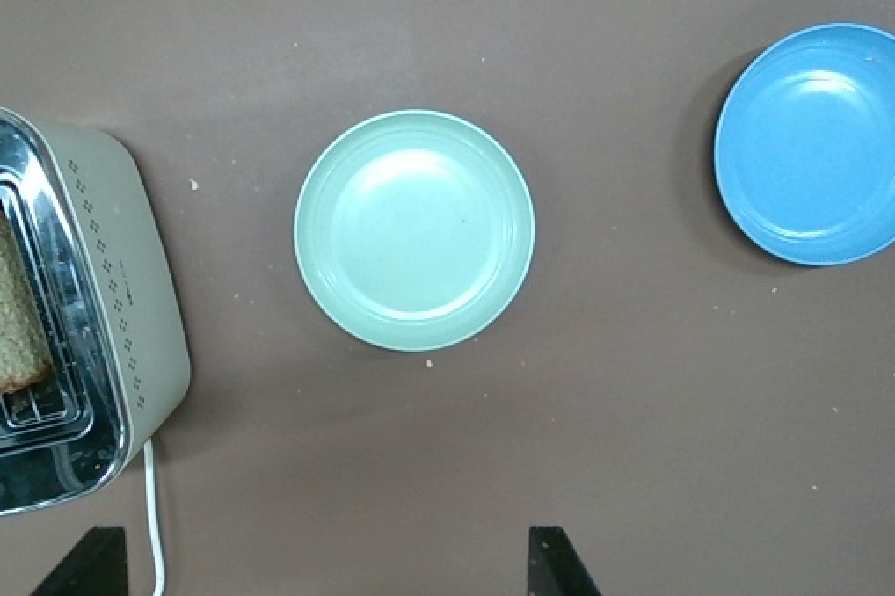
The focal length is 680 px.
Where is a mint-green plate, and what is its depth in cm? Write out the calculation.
Position in the image: (414, 227)
Edge pixels: (329, 316), (500, 145)
Span in pixels = √((500 - 329)² + (316 - 145)²) = 242 px
Physical span ≈ 20.0 cm
Distance = focal length × physical span / span in pixels = 680 × 20.0 / 242 = 56.2 cm
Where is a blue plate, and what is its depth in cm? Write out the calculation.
Position in the image: (836, 145)
Edge pixels: (821, 25), (821, 266)
Span in pixels = 266 - 25 = 241 px
Physical span ≈ 19.8 cm
Distance = focal length × physical span / span in pixels = 680 × 19.8 / 241 = 55.9 cm
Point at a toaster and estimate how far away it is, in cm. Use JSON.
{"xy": [130, 296], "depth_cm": 46.9}
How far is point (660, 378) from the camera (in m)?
0.608
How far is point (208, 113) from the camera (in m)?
0.570
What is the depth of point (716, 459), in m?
0.618
